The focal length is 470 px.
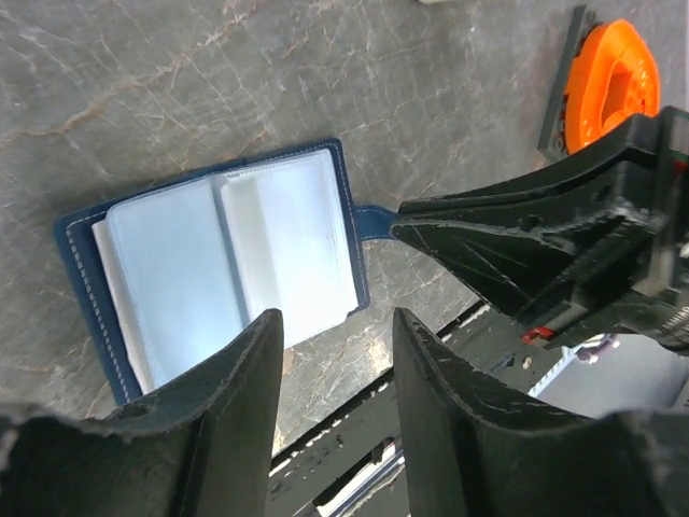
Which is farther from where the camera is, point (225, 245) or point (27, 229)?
point (225, 245)

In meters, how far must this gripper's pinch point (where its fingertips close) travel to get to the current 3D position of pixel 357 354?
0.155

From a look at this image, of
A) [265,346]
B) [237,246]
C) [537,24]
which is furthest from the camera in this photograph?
[537,24]

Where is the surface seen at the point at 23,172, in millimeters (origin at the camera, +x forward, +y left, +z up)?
(177, 124, 33)

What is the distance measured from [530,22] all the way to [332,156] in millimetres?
221

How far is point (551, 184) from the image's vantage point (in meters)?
0.197

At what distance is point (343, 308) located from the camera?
0.269 m

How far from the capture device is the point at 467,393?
0.081m

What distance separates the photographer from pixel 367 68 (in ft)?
0.882

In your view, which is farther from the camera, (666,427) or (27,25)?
(27,25)

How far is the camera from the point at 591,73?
36.8 centimetres

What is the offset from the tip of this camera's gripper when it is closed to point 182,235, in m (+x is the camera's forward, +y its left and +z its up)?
(0.060, 0.070, 0.029)

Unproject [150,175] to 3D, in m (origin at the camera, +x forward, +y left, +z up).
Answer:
(0.205, 0.086, 0.037)

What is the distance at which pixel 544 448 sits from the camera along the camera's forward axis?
43mm

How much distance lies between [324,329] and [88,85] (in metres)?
0.162

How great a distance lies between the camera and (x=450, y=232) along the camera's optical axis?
0.227m

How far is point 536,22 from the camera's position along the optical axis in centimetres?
36.1

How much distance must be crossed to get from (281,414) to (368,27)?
0.745 ft

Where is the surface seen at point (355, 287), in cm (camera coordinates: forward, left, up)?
(27.6, -0.7, -1.7)

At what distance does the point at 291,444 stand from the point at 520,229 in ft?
0.596

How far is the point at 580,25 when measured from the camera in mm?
384

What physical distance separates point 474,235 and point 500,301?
41 millimetres

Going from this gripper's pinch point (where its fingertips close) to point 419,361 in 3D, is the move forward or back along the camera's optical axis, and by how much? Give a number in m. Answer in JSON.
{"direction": "back", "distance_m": 0.051}

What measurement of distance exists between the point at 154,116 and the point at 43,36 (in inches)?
1.87

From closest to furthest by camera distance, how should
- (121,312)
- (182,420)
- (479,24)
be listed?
(182,420), (121,312), (479,24)

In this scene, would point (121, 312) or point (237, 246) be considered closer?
point (121, 312)

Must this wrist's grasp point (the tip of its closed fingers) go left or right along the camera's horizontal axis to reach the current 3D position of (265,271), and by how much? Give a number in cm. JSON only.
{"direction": "left", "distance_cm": 3.7}
